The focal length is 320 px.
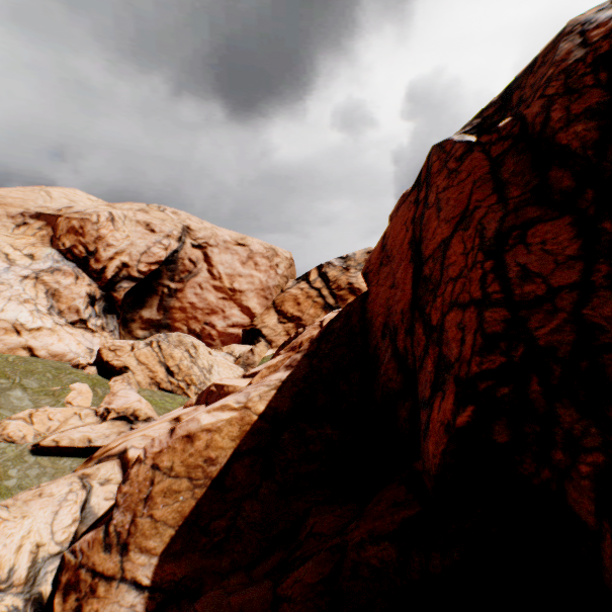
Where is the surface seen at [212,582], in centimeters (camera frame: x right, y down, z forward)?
(-241, 714, 817)

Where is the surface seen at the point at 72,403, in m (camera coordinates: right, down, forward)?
(-14.81, 6.17, 20.11)

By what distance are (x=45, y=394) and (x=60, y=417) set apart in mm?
3453

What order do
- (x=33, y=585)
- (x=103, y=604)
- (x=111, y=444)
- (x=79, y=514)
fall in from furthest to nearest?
(x=111, y=444), (x=79, y=514), (x=33, y=585), (x=103, y=604)

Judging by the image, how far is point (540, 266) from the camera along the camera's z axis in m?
6.27

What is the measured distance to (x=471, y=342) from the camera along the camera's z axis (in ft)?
21.2

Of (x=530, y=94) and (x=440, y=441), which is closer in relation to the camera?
(x=440, y=441)

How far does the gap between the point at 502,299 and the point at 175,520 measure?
1065 cm

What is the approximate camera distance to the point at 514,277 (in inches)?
252

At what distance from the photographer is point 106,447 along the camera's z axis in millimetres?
16093

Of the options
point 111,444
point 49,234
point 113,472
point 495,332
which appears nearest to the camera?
point 495,332

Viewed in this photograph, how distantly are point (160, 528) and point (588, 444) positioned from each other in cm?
1069

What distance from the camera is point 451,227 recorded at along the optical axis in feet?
28.6

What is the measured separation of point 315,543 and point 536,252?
8005 mm

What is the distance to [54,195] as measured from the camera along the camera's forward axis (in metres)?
40.2

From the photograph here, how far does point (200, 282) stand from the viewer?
39.5 metres

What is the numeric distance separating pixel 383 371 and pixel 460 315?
15.2 feet

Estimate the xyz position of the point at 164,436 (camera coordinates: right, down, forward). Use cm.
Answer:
(-512, 472, 1149)

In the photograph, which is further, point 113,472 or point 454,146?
point 113,472

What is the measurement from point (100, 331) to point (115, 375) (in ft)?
34.2

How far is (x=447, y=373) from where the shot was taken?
7144 millimetres

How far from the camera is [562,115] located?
23.3 ft

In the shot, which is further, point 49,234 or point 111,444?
point 49,234
